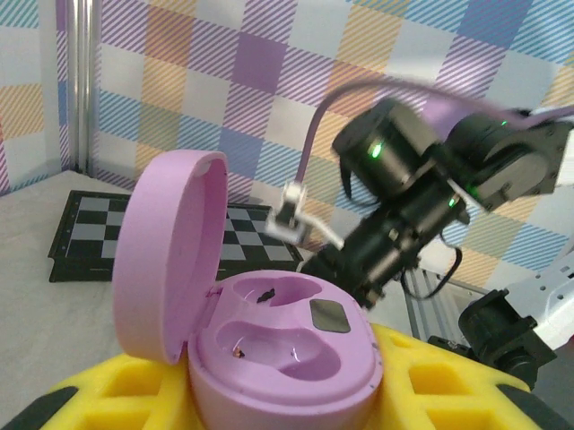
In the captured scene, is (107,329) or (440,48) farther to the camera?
(440,48)

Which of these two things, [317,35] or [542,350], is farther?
[317,35]

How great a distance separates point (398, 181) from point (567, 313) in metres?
0.250

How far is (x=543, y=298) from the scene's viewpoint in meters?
0.371

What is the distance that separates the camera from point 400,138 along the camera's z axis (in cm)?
27.0

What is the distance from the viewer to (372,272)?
300 mm

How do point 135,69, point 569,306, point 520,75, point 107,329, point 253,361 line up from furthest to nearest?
point 135,69 > point 520,75 > point 107,329 > point 569,306 > point 253,361

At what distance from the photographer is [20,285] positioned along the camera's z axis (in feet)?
1.421

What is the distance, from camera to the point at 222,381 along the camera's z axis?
6.1cm

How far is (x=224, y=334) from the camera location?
0.073m

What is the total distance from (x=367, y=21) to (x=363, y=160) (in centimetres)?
43.1

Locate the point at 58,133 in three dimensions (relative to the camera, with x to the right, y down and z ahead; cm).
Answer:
(-45.2, -16.7, 70.6)

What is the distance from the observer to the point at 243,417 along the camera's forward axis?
0.191 ft

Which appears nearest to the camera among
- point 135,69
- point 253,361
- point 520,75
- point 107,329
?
point 253,361

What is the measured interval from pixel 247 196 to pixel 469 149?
51.8cm

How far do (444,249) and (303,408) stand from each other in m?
0.738

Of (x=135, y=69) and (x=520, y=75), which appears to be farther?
(x=135, y=69)

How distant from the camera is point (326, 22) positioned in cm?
59.4

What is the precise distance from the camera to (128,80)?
695 millimetres

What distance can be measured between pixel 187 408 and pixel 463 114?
2.233 ft

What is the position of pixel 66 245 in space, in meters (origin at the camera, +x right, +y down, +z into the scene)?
(-0.282, 0.039, 0.458)

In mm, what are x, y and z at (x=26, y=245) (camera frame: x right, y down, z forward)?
(-364, 42, 496)

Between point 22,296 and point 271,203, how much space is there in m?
0.456
